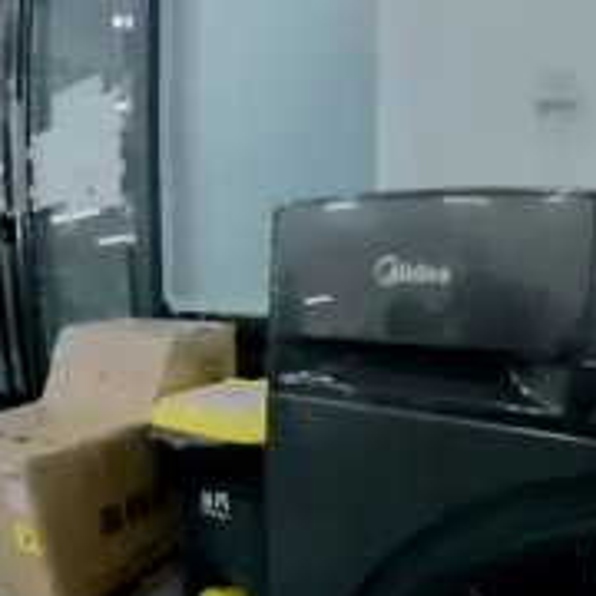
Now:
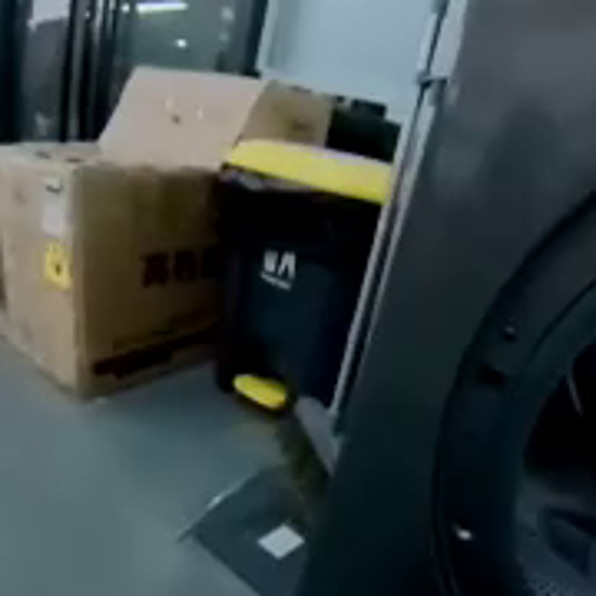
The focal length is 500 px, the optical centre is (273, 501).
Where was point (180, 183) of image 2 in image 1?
[117, 444]
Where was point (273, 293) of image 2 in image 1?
[215, 522]
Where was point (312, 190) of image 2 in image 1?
[227, 442]
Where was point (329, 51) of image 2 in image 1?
[222, 270]
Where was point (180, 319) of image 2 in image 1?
[142, 551]
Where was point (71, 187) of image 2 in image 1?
[26, 474]
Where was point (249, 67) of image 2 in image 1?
[158, 299]
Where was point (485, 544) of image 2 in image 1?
out of view
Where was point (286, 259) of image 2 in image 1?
[219, 497]
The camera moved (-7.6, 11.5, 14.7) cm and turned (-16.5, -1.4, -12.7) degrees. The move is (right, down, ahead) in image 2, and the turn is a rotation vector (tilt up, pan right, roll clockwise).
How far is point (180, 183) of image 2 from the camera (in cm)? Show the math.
Match in image 1: (117, 444)
Lens distortion: too large to triangulate
Estimated depth ≈ 90.6 cm
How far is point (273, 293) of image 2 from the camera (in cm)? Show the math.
Match in image 1: (215, 522)
Lens distortion: too large to triangulate
Estimated depth ≈ 95.8 cm
